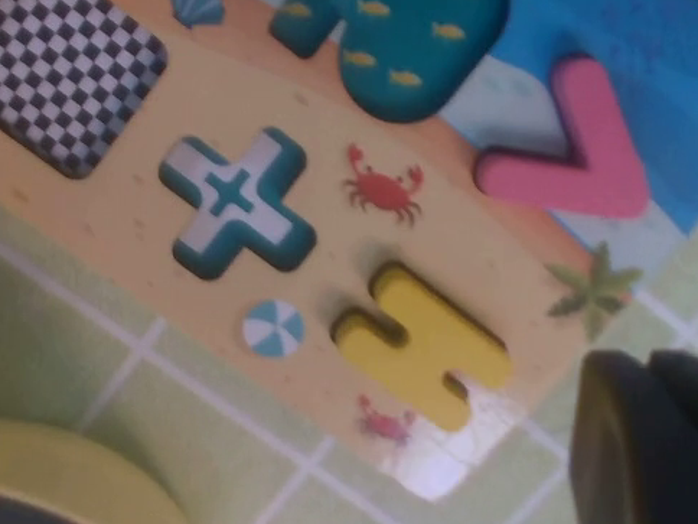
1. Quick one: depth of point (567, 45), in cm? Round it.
about 18 centimeters
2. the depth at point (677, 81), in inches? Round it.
about 7 inches
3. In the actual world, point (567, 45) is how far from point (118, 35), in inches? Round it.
about 4 inches
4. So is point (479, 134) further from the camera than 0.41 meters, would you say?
no
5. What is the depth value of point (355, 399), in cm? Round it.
about 20 centimeters
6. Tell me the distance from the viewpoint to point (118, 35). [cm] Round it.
about 18 centimeters
